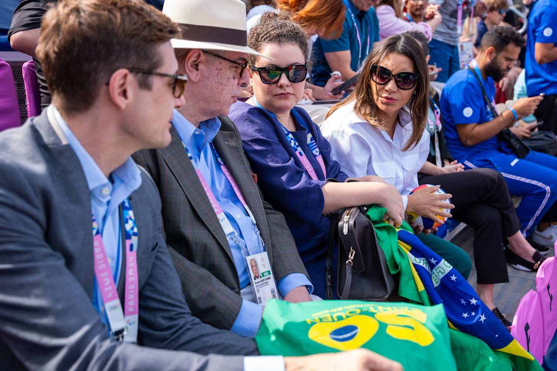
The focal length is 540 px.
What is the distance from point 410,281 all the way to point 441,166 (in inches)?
93.3

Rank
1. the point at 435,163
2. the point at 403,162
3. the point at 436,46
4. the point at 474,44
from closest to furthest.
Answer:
the point at 403,162 < the point at 435,163 < the point at 436,46 < the point at 474,44

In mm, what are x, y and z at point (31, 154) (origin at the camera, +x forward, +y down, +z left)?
(1271, -72, 577)

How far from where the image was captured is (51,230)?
4.16ft

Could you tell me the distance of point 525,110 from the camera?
5129 millimetres

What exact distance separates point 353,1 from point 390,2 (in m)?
1.40

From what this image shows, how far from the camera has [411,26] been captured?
6.01 meters

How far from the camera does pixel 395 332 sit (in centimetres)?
151

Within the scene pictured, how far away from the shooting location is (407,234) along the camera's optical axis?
262 centimetres

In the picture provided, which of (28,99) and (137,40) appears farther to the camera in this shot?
(28,99)

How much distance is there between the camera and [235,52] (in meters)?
2.26

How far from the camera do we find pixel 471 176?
4.00 meters

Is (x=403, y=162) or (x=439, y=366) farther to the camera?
(x=403, y=162)

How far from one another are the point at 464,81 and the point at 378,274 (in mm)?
3059

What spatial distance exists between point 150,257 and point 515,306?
3.32 metres

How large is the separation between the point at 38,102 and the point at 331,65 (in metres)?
2.59

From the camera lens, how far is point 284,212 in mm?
2703

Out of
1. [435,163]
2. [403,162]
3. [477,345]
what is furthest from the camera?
[435,163]

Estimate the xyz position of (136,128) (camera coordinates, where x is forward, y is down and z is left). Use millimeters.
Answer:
(1430, -150, 374)

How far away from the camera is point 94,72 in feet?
4.38

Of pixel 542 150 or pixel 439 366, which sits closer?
pixel 439 366

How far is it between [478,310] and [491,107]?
10.2ft

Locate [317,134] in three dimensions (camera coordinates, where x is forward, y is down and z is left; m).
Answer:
(3.02, -0.28, -0.22)
